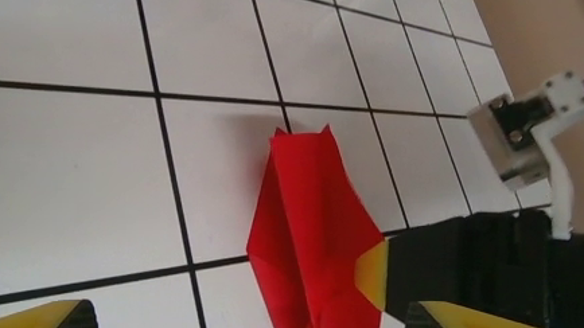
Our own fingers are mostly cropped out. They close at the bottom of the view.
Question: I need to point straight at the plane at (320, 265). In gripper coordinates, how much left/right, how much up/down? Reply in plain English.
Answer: The gripper should go 4.3 centimeters to the right and 13.8 centimeters down.

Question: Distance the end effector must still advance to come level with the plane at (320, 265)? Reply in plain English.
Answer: 17.8 centimeters or so.

